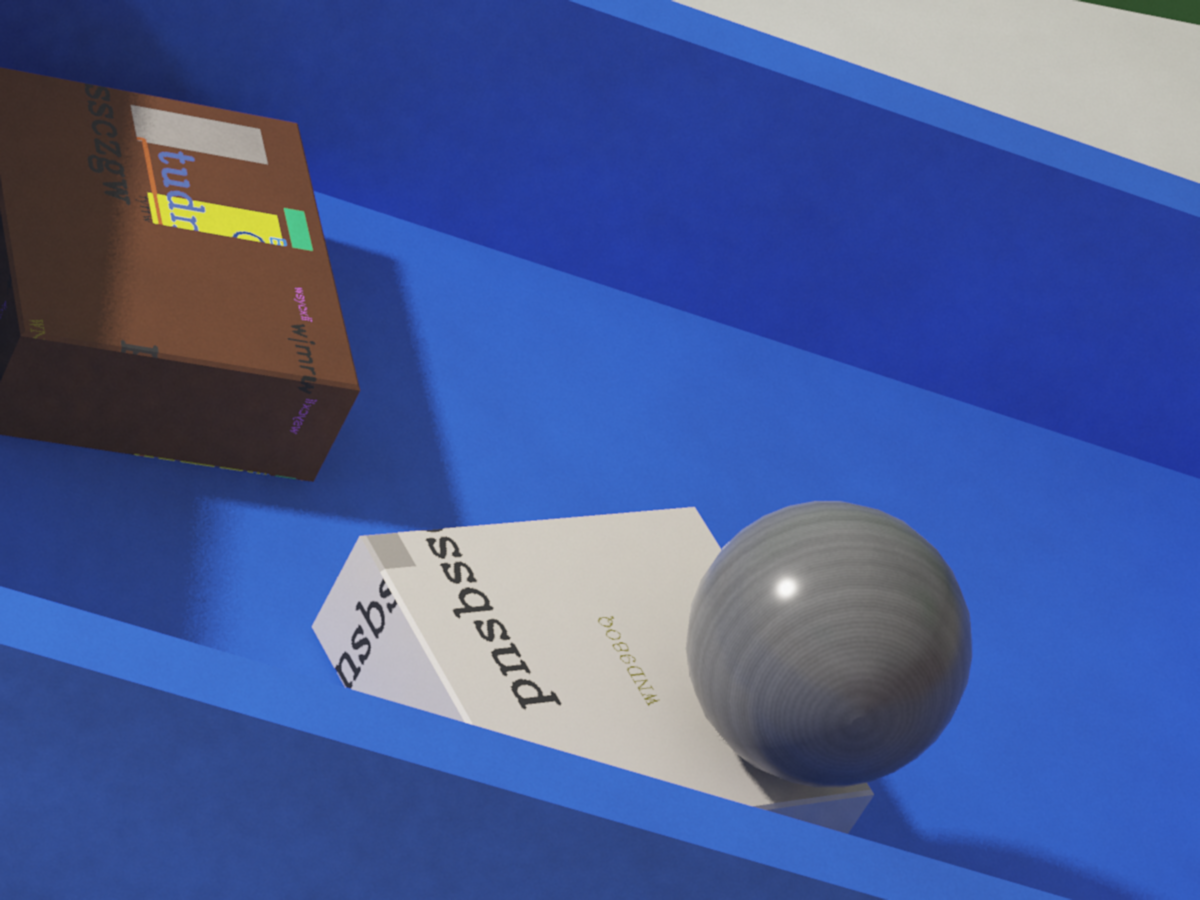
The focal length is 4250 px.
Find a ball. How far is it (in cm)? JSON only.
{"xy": [829, 644], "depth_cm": 81.4}
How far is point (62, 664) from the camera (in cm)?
73.1
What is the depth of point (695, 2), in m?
1.103
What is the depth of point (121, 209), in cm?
89.5
